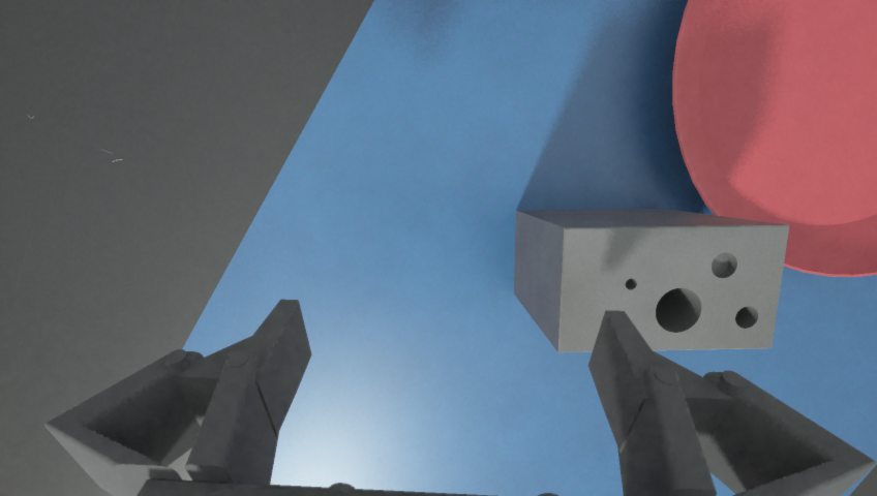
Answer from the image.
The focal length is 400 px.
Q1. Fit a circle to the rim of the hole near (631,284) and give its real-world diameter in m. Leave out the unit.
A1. 0.004

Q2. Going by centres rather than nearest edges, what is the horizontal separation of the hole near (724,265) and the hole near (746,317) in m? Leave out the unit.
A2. 0.023

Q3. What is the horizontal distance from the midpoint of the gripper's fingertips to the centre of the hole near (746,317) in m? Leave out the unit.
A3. 0.112

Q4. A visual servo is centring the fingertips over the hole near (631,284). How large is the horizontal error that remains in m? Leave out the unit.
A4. 0.068

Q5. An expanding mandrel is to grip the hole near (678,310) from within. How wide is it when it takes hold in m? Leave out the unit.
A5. 0.017

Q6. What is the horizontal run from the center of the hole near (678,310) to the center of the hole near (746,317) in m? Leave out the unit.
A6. 0.026

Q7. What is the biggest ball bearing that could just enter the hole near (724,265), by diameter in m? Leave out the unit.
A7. 0.010

